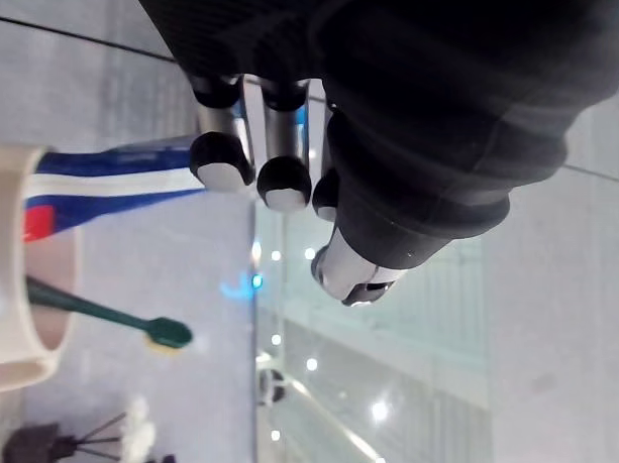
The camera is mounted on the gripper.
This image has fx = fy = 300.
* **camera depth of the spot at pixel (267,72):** 0.081 meters
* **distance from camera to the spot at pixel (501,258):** 0.631 meters
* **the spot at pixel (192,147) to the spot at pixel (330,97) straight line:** 0.062 meters
